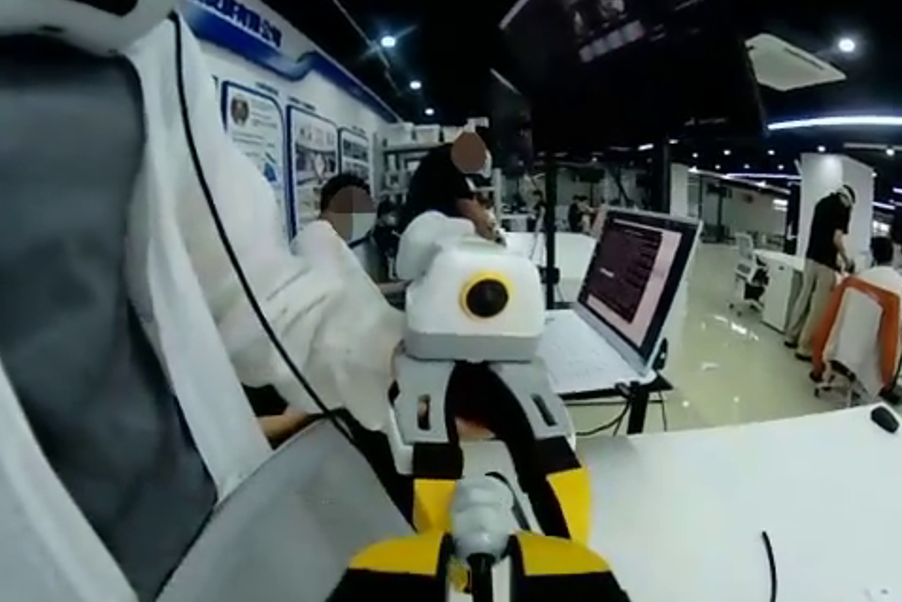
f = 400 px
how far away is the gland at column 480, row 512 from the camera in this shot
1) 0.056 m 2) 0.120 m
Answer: 2) 0.120 m
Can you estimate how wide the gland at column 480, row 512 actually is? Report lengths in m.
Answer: 0.020 m.
